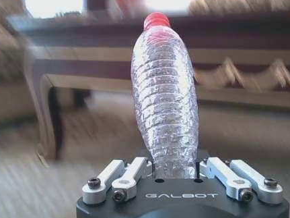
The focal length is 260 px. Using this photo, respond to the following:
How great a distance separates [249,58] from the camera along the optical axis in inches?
21.48

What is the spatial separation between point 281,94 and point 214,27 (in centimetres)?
20.1

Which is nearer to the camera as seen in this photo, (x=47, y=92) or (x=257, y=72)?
(x=257, y=72)

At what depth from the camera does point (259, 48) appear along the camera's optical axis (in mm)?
529

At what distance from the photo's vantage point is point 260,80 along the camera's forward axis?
54.9 centimetres

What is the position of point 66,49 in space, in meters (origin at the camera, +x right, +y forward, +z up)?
(-0.236, 0.794, 0.179)

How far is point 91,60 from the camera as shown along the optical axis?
0.763 metres

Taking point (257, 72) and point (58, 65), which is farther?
point (58, 65)

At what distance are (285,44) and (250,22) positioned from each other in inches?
3.20

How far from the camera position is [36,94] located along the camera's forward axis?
3.006ft

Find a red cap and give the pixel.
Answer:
(156, 20)

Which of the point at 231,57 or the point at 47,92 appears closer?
the point at 231,57

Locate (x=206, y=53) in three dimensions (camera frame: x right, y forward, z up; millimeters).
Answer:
(141, 587, 126)

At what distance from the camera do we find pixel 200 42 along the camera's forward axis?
585 millimetres

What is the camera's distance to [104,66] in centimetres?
74.9

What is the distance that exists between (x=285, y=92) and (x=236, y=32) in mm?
161

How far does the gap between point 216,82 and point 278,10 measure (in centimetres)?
19.5

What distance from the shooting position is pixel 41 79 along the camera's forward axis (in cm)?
88.8
